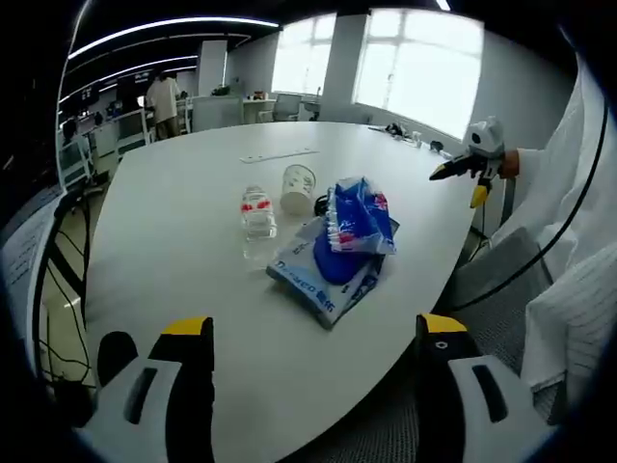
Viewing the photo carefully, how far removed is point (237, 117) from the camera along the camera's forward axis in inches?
56.97

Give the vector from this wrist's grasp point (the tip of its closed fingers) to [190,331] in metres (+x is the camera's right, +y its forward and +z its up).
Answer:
(-0.061, -0.044, -0.002)

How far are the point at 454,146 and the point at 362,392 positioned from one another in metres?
2.59

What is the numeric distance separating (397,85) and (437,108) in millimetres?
637

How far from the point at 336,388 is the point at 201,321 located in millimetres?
154

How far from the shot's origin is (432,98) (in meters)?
1.81

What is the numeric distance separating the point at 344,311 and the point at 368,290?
50mm

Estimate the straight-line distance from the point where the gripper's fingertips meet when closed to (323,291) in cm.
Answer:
11.8

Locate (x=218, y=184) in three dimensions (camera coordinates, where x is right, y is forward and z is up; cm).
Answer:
(-22.8, 43.4, 10.6)

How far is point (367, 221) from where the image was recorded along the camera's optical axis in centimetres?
28.2

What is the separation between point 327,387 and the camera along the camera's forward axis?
0.16 m

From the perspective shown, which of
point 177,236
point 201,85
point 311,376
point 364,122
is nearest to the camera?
point 311,376

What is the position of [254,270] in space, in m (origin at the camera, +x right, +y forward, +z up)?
(-0.082, 0.264, -0.056)

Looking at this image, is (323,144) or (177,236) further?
(323,144)

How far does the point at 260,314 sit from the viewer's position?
215 millimetres

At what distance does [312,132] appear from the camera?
98.8 centimetres

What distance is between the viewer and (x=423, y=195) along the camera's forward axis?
0.56m

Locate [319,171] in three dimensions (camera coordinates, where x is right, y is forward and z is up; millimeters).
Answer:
(13, 565, 167)

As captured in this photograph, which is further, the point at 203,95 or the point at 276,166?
the point at 203,95

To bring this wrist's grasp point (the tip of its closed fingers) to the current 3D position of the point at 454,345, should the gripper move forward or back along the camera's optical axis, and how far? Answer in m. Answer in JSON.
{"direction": "back", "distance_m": 0.059}

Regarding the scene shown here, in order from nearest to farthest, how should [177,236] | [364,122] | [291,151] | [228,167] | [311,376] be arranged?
[311,376] → [177,236] → [228,167] → [291,151] → [364,122]

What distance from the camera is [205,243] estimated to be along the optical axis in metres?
0.29

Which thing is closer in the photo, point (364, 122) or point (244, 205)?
point (244, 205)

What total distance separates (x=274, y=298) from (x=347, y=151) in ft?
2.29

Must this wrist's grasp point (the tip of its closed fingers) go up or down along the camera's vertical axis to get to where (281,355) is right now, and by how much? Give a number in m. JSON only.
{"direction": "down", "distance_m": 0.081}

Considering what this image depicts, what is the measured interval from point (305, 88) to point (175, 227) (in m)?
3.99

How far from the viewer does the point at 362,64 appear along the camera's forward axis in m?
2.22
